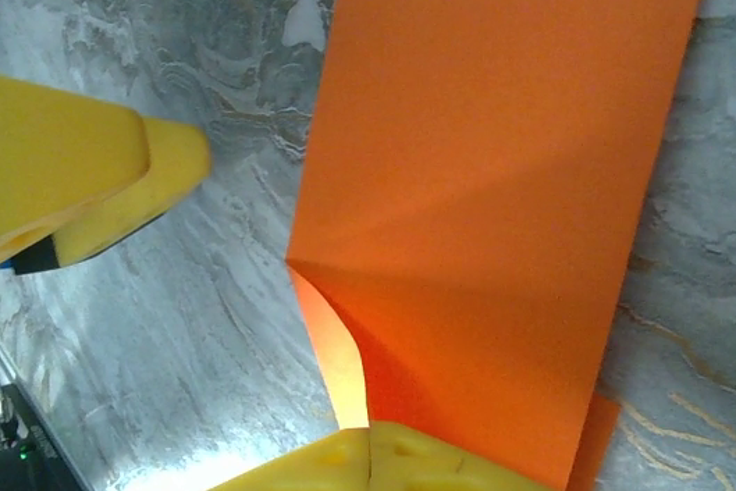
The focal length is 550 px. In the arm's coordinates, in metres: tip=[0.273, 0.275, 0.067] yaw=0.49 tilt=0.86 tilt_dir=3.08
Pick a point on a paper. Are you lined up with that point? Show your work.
Paper: at (501, 163)
Spot straight below the gripper: (508, 392)
Offset right in the image: about -0.001 m
Offset up in the image: about 0.053 m
Image right, in the arm's axes = (cos(yaw), sin(yaw)) = (cos(0.49), sin(0.49)) = (0.882, 0.471)
Image up, in the arm's axes = (-sin(yaw), cos(yaw)) = (-0.471, 0.882)
Move = offset right * image right + offset up * image up = -0.001 * (0.882, 0.471) + 0.053 * (-0.471, 0.882) = (-0.026, 0.046) m
Goal = tip + move = (0.273, 0.275) + (-0.026, 0.046) = (0.247, 0.321) m
Distance to move = sqrt((-0.026)^2 + 0.046^2) = 0.053 m
Lined up (within 0.02 m)? 0.053 >= 0.02, so no
